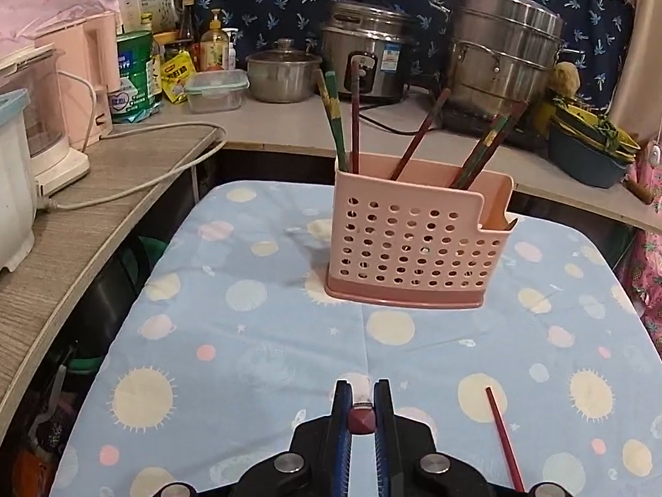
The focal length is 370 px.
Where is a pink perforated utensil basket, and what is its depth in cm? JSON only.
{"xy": [409, 240], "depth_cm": 35.6}
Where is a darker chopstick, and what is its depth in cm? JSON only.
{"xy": [443, 96], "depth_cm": 33.3}
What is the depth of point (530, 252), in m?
0.529
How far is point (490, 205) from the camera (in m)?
0.396
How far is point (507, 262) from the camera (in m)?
0.498
